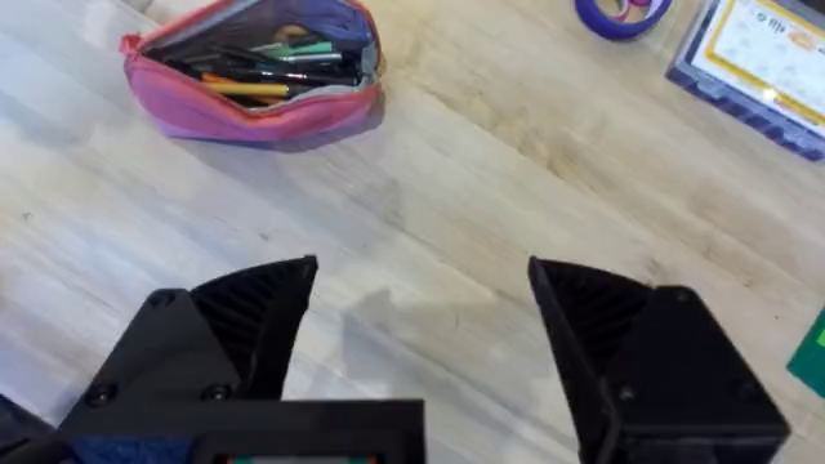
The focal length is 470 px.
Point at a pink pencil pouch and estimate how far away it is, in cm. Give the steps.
Pixel: (196, 114)
Edge pixels: (125, 70), (377, 70)
Apparent size = 377 − 125 = 252 px
True size ≈ 21.0 cm
Distance from the camera = focal length × true size / apparent size = 470 × 21.0 / 252 = 39.2 cm
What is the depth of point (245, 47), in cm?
43.4
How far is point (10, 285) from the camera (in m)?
0.430
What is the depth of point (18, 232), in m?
0.437
